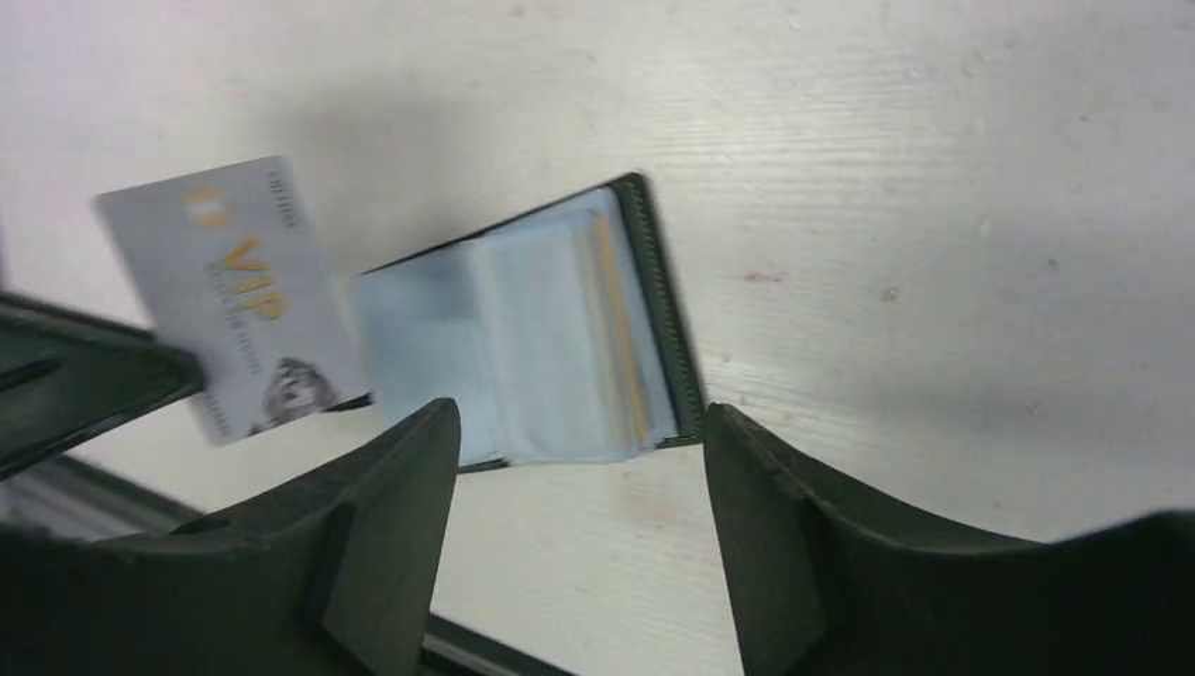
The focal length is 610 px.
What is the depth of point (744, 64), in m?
0.205
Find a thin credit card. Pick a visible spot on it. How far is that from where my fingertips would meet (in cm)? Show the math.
Where the fingertips would meet: at (580, 412), depth ≈ 14.9 cm
Thin credit card: at (209, 228), depth ≈ 18.9 cm
Ahead = object depth - fingertip depth = 18.9 - 14.9 = 4.0 cm
Right of the fingertips ≈ -11.7 cm
Down from the fingertips ≈ -5.2 cm
Distance = √(ahead² + right² + down²) = √(4.0² + (-11.7)² + (-5.2)²) = 13.4 cm
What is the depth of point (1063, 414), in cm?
18.2
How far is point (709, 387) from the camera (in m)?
0.231
